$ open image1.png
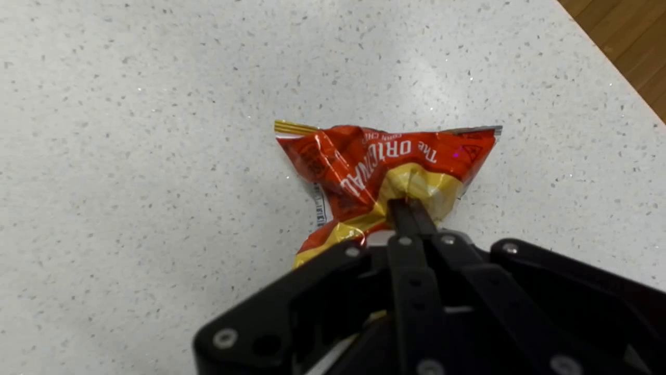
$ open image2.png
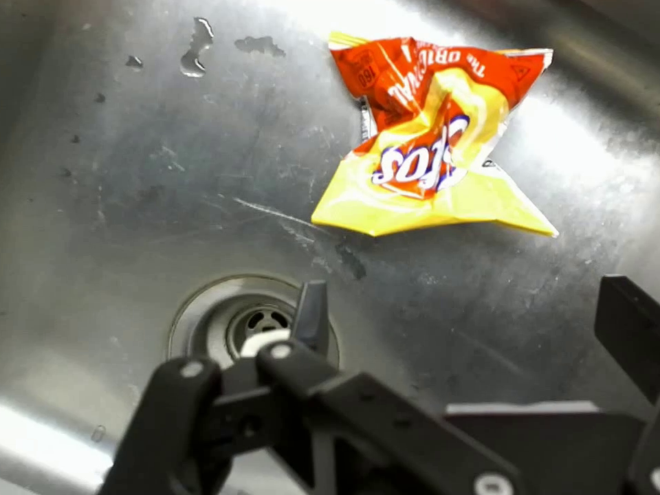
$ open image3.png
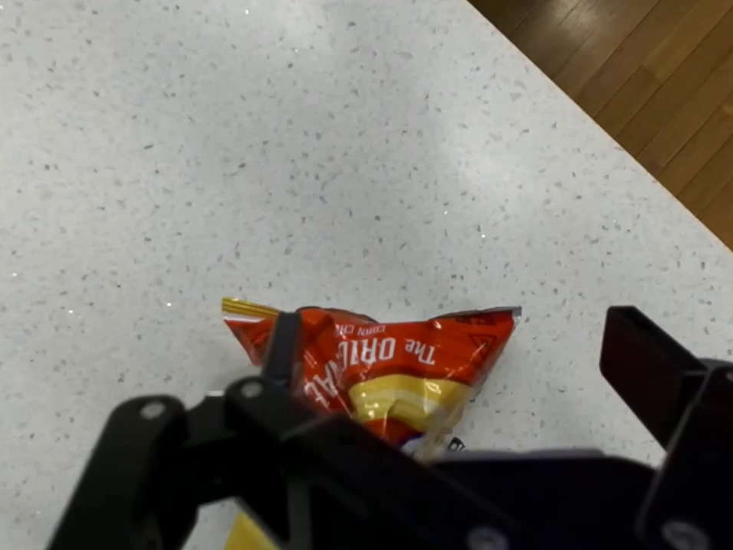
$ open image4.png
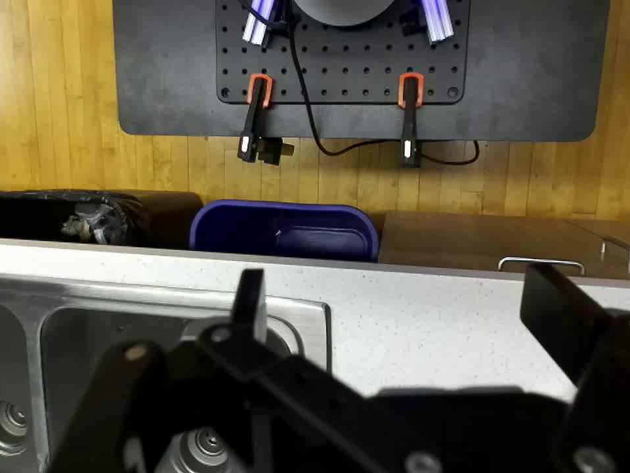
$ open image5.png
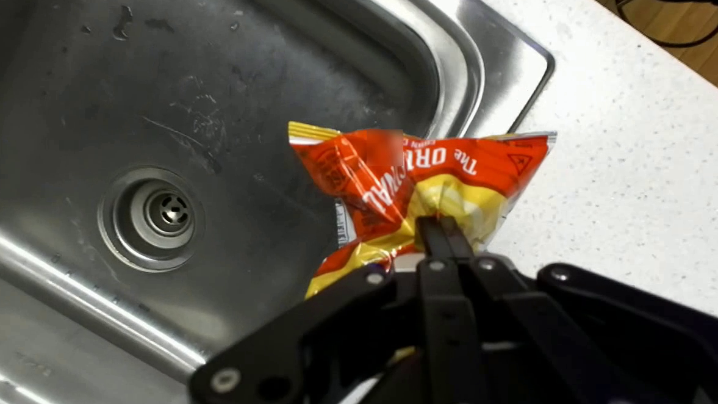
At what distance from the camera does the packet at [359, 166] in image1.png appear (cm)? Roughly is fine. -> 18
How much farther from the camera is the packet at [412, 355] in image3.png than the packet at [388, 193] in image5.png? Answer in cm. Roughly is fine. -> 3
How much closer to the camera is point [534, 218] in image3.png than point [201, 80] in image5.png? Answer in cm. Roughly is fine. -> 19
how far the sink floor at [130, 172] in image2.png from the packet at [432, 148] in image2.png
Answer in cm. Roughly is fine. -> 19
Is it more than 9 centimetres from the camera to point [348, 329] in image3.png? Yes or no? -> yes
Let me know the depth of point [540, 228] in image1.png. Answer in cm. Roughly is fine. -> 25
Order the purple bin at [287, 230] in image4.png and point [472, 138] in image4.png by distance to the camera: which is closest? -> point [472, 138] in image4.png
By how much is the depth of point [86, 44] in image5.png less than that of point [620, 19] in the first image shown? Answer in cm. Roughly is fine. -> 66
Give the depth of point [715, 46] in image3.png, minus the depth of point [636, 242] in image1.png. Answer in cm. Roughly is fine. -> 87
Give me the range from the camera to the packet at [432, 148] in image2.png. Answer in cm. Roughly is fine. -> 24
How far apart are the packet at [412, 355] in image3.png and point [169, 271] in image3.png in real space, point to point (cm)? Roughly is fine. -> 11
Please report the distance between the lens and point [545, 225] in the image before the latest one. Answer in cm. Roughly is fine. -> 117
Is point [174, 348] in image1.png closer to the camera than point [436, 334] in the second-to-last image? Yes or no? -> yes
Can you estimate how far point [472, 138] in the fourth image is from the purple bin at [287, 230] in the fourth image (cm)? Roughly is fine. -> 77
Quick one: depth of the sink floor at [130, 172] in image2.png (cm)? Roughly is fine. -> 32
